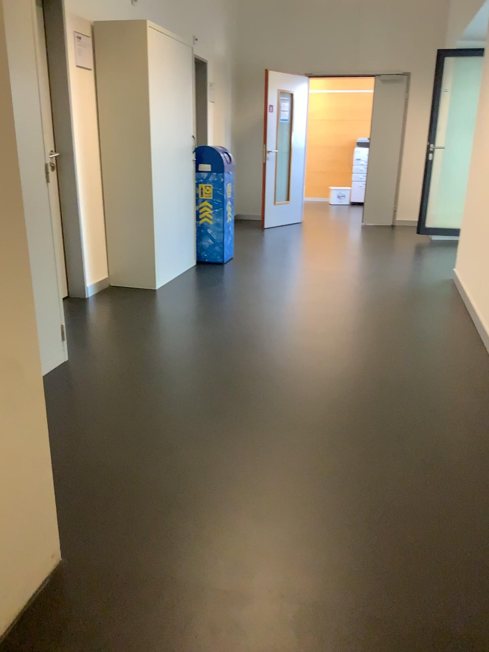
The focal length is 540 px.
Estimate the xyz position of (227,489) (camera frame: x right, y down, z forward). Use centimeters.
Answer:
(-6, 57, 181)

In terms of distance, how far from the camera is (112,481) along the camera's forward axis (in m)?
1.83

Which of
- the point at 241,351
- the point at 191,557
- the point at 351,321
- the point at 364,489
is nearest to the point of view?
the point at 191,557

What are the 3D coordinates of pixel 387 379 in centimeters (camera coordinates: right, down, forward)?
(72, 30, 270)

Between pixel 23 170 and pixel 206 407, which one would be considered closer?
pixel 23 170

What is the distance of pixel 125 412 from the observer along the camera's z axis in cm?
231

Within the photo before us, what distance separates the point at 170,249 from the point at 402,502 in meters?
3.15

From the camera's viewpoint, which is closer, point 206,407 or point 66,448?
point 66,448

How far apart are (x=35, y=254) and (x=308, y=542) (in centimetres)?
110

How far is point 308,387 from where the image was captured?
8.52ft

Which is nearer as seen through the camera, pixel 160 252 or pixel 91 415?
pixel 91 415

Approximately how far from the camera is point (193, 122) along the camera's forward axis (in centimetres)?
490

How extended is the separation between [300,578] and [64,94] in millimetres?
3391

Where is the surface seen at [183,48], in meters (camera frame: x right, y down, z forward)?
(-0.49, -2.20, 4.40)

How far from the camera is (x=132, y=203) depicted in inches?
162

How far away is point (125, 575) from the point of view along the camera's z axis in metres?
1.44

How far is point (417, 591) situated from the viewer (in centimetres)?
141

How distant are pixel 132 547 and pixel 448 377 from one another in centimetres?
183

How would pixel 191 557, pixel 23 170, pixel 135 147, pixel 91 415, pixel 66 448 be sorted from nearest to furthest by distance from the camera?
pixel 23 170 < pixel 191 557 < pixel 66 448 < pixel 91 415 < pixel 135 147

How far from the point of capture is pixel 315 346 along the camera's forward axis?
3.10 metres

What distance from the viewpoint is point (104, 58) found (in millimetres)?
3859

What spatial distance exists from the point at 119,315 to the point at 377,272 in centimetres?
241

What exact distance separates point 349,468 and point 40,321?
4.03 feet
